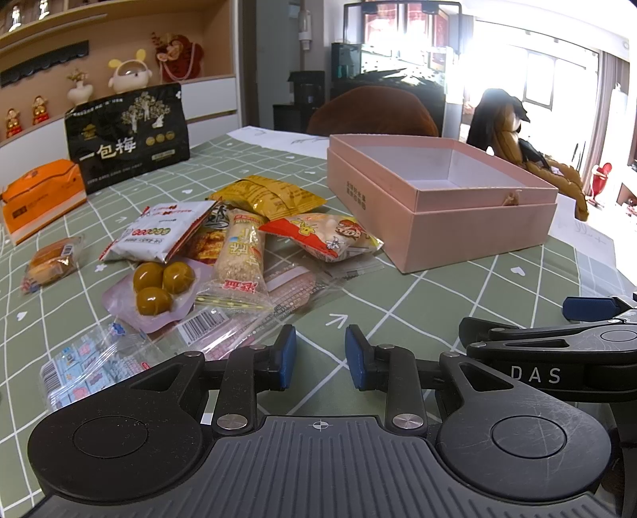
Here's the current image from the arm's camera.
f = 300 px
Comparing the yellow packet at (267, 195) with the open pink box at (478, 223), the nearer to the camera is the open pink box.
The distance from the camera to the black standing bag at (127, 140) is 42.4 cm.
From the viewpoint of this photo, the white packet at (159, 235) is 21.8 cm away.
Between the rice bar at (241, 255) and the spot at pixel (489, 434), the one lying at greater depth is the rice bar at (241, 255).
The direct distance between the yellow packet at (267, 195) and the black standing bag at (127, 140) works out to 37.2 cm.
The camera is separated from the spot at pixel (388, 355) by 10.1 cm.
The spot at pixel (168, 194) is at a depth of 36.5 cm.
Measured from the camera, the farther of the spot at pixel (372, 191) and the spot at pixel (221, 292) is the spot at pixel (372, 191).
